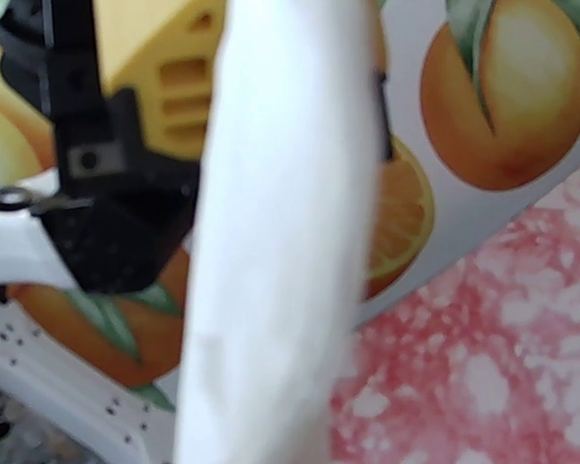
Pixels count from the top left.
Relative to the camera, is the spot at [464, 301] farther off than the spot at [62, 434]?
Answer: Nope
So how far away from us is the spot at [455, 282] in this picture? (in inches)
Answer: It's about 27.4 in away.
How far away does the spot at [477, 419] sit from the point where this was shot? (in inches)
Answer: 20.1 in, roughly.
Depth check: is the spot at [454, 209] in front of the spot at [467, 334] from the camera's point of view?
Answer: Nope
